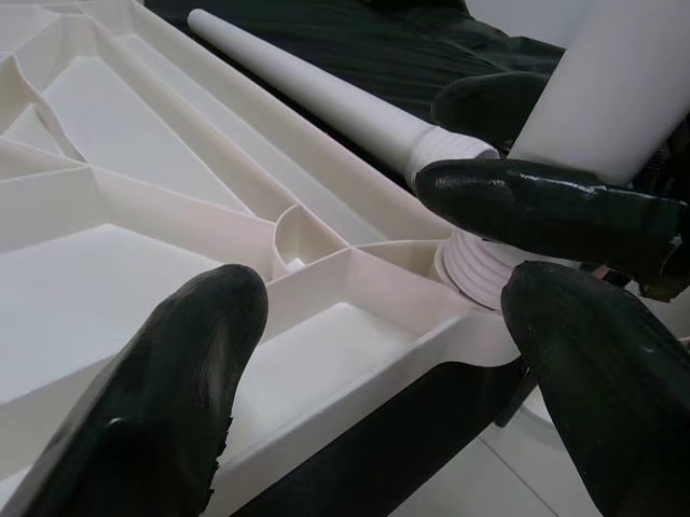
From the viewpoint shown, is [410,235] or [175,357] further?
[410,235]

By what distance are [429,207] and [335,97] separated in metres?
0.158

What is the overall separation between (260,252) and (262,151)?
0.091 metres

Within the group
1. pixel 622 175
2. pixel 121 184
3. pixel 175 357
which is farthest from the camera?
pixel 121 184

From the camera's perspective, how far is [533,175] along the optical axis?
100 mm

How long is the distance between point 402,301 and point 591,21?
92 millimetres

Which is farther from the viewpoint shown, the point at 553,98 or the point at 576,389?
the point at 553,98

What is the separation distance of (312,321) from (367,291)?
2.2 cm

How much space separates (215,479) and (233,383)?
0.067 ft

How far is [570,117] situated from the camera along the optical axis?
0.106 metres

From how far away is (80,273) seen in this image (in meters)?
0.154

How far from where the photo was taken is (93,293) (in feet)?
0.484

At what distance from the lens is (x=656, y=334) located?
0.211 feet

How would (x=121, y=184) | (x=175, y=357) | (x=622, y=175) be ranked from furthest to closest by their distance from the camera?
1. (x=121, y=184)
2. (x=622, y=175)
3. (x=175, y=357)

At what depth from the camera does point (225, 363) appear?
79 mm

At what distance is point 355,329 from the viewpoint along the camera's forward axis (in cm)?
15.4

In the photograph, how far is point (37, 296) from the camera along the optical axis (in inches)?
5.64

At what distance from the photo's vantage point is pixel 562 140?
0.109 metres

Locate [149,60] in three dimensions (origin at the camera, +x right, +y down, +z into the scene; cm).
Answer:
(-13.9, -13.7, 29.8)

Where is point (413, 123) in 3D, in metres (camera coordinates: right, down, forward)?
(0.032, -0.067, 0.216)

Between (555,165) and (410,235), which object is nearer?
(555,165)

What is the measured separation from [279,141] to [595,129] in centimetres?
16.4

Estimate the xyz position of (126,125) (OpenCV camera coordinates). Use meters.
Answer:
(-0.121, -0.072, 0.234)
